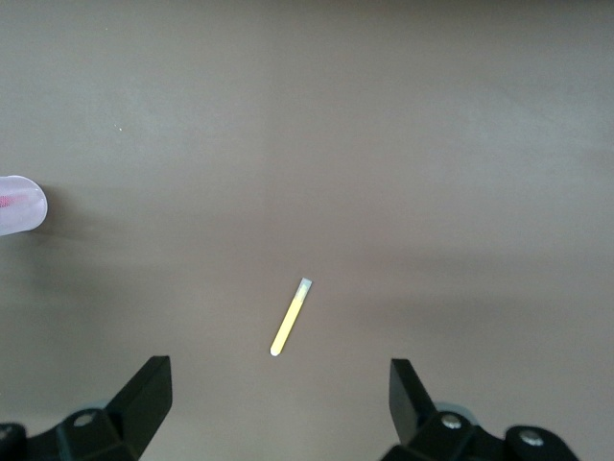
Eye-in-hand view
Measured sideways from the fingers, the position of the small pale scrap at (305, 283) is 9 millimetres right.
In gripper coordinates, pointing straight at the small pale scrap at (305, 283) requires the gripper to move down.
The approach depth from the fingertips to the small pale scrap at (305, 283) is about 402 millimetres.
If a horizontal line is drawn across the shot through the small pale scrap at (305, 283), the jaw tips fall below it.
